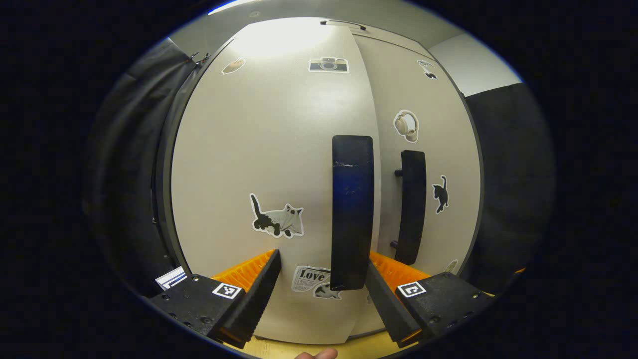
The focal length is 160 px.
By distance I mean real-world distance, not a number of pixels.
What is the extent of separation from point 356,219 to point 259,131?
0.420 feet

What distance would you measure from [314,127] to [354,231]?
11.0 cm

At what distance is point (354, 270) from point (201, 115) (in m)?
0.256

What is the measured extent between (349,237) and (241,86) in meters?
0.221

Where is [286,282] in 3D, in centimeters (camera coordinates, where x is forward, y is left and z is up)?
(13.7, 3.4, -12.3)

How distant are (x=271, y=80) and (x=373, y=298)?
26.1cm

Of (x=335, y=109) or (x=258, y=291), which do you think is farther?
(x=335, y=109)

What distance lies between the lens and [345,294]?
134 mm

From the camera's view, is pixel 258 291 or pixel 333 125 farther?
pixel 333 125

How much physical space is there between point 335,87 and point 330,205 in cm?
14.4

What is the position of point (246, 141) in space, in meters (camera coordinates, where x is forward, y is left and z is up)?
(0.145, 0.073, 0.047)

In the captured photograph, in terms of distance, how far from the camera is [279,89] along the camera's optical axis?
14.8cm

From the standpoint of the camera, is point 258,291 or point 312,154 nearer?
point 258,291

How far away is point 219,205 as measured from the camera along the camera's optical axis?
0.142 meters

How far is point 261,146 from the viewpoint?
144mm

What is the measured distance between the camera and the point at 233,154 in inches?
5.69

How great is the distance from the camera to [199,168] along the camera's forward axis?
145 millimetres

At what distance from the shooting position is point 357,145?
0.354 ft

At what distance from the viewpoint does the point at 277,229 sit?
14.0cm

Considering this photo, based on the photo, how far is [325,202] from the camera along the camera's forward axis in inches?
5.55

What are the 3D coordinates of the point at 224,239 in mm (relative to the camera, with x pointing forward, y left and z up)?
(140, 102, -70)
